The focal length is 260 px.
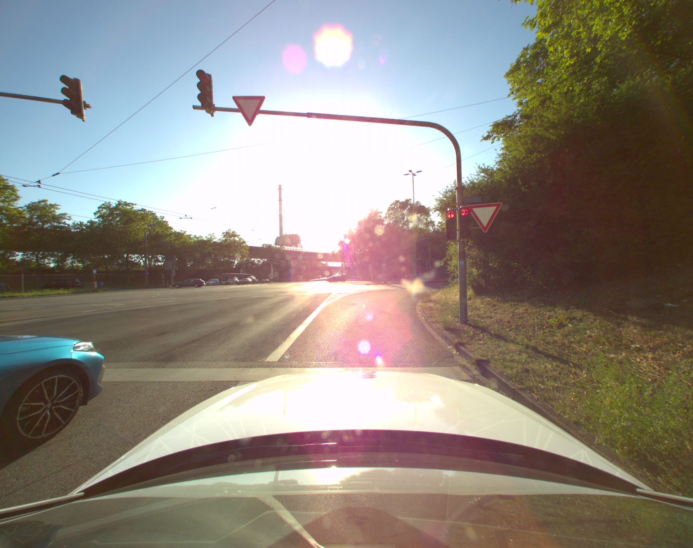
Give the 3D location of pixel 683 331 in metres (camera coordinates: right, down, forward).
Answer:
(4.83, 0.84, 3.77)

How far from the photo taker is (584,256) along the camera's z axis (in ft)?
21.1

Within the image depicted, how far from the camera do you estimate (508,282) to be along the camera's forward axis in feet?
32.9

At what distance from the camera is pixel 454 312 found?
7915mm

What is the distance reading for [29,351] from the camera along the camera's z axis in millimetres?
2374

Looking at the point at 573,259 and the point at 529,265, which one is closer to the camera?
the point at 573,259

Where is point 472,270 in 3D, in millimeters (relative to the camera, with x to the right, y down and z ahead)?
(4788, -92, 10292)

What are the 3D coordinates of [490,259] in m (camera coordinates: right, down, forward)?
(4.91, -0.45, 9.15)

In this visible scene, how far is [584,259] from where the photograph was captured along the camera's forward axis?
637 cm

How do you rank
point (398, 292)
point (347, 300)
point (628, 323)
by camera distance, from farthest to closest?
point (398, 292), point (347, 300), point (628, 323)

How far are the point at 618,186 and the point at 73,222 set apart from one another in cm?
8842

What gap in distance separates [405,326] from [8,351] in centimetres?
685

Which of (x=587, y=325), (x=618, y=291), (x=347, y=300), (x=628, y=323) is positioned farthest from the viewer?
(x=347, y=300)

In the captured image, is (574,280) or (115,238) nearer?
(574,280)

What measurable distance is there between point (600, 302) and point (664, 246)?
7.04ft

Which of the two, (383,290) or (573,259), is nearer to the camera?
(573,259)

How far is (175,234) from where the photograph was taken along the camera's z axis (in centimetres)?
6307

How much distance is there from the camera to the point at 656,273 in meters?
5.66

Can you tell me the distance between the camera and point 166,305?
13980mm

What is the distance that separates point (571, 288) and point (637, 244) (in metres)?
1.54

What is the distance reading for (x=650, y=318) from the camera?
4.36 meters

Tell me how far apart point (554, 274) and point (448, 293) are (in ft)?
21.0

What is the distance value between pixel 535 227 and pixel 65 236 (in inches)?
3235
